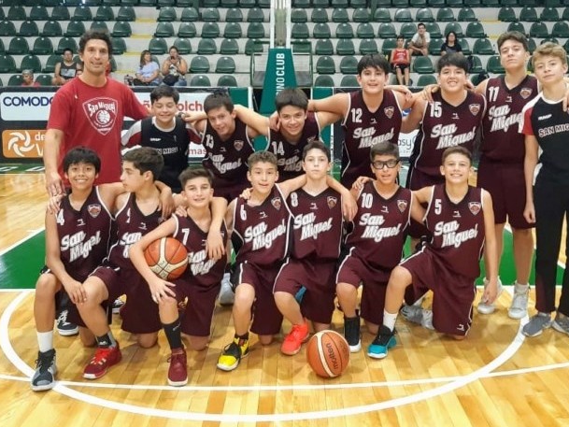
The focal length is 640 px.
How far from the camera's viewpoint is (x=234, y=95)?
9.99m

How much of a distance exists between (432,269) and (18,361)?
7.59 ft

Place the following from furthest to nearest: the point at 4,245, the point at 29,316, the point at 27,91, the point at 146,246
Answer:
the point at 27,91
the point at 4,245
the point at 29,316
the point at 146,246

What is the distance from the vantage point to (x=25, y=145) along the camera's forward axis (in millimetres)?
10152

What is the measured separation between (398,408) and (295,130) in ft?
5.63

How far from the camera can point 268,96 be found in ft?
25.3

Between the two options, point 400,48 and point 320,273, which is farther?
point 400,48

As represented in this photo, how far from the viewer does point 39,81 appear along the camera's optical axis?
11.8 meters

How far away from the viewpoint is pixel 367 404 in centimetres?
291

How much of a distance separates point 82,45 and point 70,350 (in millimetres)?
1733

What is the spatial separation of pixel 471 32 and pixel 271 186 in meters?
11.4

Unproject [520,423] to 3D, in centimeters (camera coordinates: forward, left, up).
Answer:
(270, -101, -90)

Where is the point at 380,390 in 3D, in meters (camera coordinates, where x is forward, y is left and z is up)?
(3.05, -0.46, -0.84)

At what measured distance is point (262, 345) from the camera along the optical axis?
3.65 metres

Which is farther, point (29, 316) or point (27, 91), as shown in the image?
point (27, 91)

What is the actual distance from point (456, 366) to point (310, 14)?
40.5ft

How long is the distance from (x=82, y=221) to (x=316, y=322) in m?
1.41

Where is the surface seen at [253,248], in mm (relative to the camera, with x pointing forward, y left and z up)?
(3682, 176, -198)

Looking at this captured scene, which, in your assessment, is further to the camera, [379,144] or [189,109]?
[189,109]

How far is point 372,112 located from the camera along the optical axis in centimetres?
398

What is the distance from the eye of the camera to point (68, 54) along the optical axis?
1151 cm

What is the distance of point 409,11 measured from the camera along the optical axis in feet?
47.2

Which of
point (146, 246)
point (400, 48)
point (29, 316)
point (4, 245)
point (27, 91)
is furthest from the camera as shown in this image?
point (400, 48)
